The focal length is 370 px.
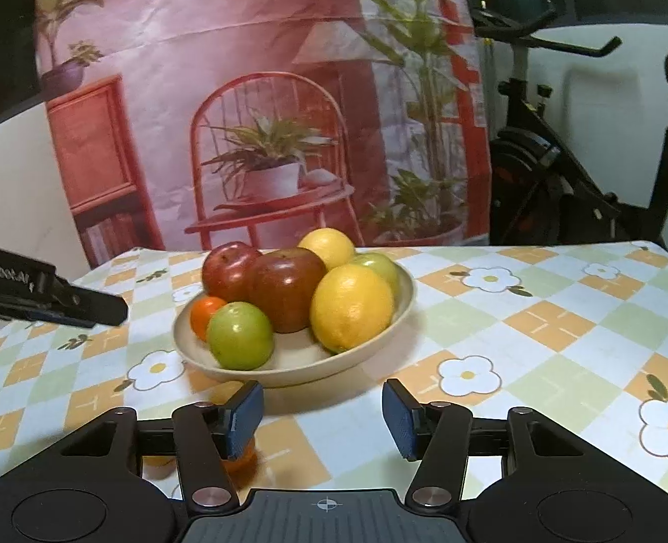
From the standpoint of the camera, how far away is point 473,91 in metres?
1.048

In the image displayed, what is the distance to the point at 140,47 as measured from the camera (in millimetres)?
695

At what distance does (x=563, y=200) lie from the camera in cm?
102.3

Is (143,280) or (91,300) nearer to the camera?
(91,300)

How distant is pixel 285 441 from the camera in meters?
0.187

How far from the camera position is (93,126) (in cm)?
71.3

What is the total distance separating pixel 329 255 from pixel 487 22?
3.759ft

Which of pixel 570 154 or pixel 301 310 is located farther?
pixel 570 154

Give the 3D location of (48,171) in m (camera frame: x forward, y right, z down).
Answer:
(0.924, -0.918, -0.346)

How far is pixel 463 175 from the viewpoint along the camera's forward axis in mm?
1131

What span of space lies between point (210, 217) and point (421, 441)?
900 mm

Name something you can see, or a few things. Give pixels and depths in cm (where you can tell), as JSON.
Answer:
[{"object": "table", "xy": [565, 330], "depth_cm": 23.3}, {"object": "loose tangerine", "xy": [244, 460]}, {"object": "beige plate", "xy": [289, 374], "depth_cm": 20.5}]

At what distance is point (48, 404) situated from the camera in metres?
0.235

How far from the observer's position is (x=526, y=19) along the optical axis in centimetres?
121.0

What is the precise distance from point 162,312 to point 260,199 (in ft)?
2.004

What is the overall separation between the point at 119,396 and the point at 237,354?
110mm

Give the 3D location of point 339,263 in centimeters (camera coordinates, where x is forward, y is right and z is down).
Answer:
(31.9, 0.5, -0.7)
